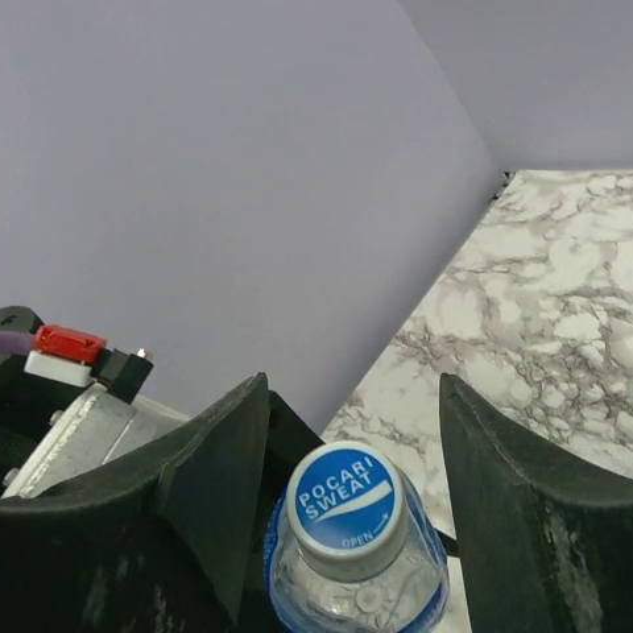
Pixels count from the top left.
What's the actual width across the round blue-white cap? Roughly is fine. Don't use digits. Answer: Three centimetres
Please tell me the depth of the bottle as seen from the camera. Roughly is fine. Don't use digits. Answer: Fourteen centimetres
